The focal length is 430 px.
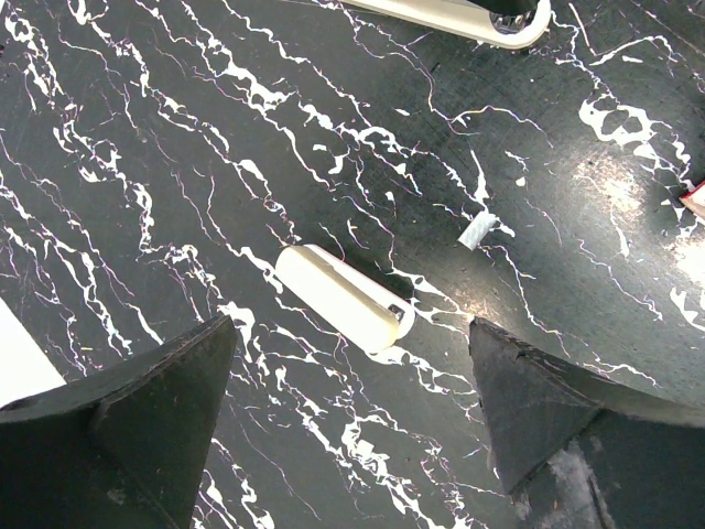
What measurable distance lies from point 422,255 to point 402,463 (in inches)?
6.67

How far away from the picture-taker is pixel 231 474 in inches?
16.25

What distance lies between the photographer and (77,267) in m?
0.453

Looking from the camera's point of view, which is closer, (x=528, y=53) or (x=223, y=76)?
(x=528, y=53)

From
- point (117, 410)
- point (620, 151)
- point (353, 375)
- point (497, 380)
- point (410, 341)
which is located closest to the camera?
point (117, 410)

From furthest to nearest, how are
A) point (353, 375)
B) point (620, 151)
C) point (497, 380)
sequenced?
point (353, 375), point (620, 151), point (497, 380)

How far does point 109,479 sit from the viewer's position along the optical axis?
74 millimetres

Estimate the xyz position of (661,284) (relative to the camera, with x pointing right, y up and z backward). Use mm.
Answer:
(189, -10, -262)

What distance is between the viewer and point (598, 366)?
0.923ft

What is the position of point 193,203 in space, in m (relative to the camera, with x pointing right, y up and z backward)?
(-0.144, 0.059, -0.385)

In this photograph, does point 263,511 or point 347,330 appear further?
point 263,511

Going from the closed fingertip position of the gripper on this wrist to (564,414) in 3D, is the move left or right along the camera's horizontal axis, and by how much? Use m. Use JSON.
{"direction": "right", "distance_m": 0.042}

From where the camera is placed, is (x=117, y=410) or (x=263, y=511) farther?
(x=263, y=511)

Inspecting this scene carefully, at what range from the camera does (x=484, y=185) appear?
292 millimetres

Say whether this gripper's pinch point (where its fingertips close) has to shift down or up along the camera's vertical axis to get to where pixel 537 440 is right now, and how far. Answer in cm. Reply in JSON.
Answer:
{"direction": "down", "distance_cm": 1.9}

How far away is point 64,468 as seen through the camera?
0.063 m

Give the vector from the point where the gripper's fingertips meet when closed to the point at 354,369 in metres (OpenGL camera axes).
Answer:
(0.002, -0.063, -0.199)

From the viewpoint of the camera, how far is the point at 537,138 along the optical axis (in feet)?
0.905

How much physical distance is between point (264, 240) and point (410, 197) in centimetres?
12.9

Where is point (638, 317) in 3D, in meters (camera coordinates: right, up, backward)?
(0.180, -0.031, -0.269)

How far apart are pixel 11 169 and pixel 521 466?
1.905 ft

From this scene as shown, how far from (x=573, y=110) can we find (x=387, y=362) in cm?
21.6

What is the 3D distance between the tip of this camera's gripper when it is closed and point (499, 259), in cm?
18.0

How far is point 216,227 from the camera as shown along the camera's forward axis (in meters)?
0.379

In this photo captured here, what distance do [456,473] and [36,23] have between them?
1.882 ft

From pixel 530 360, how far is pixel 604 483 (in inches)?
1.35

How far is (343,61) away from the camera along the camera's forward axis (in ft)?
1.037
